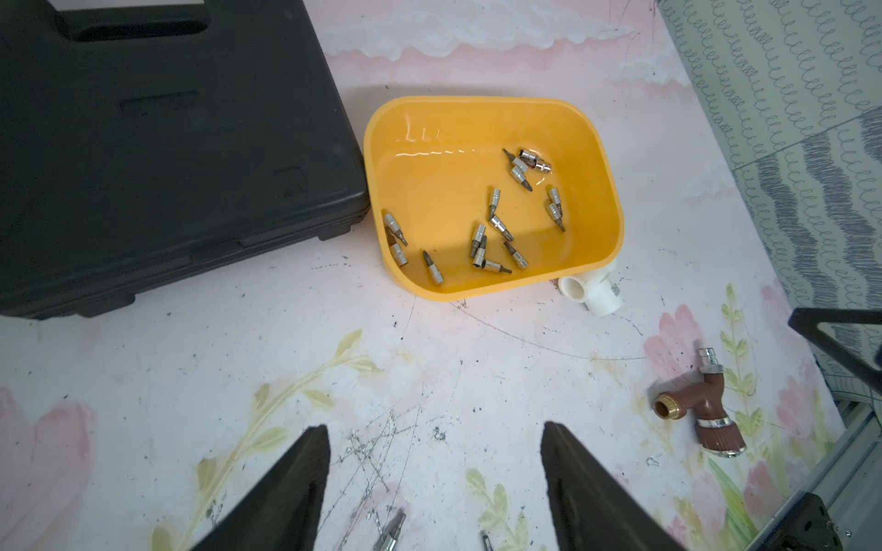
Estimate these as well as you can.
**Question:** Fingertips to the black tool case seen at (167,143): how far, in inches?
**Answer:** 9.3

**Question:** Is the brown tap seen at (707,410) right of the gripper or left of it?
**Answer:** right

**Question:** How far must you still advance to be level with the brown tap seen at (707,410), in inches?
**Answer:** 7.2

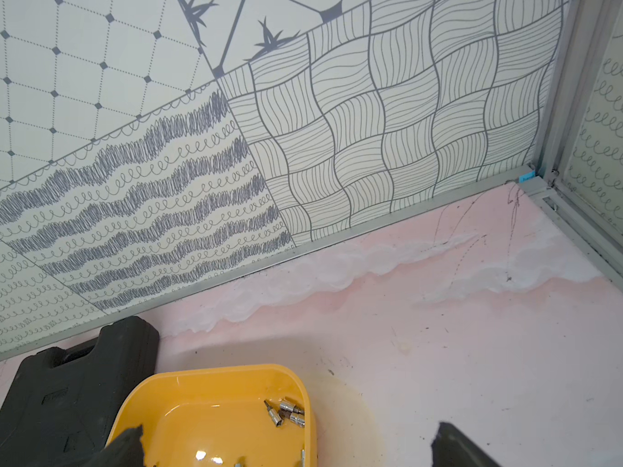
**Question:** Fingertips to the yellow storage box seen at (201,420): how far, in inches?
**Answer:** 13.5

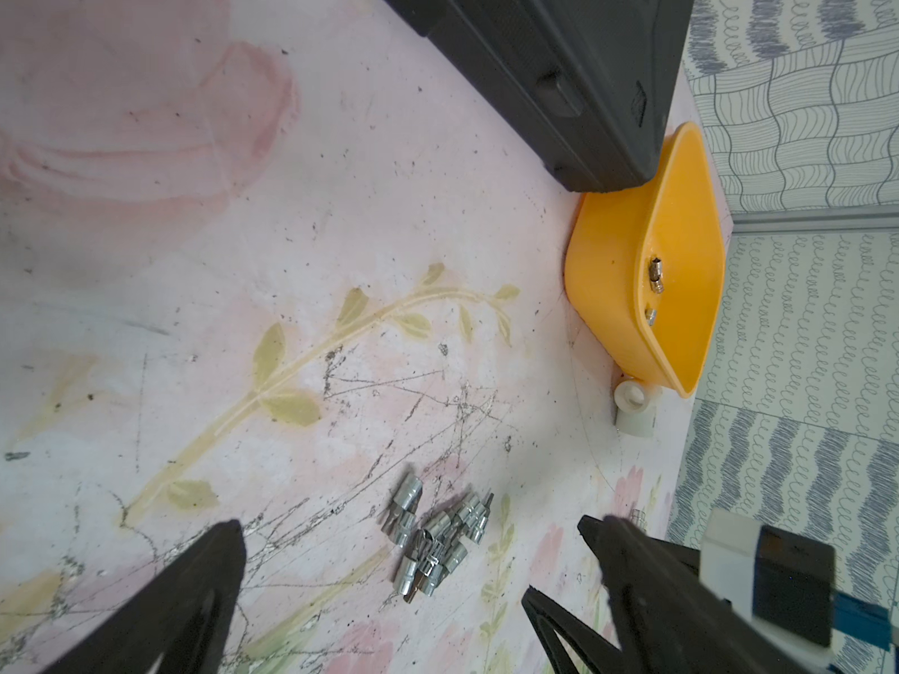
**Question:** Fingertips to the yellow storage box seen at (607,280): how far, in inches?
**Answer:** 9.8

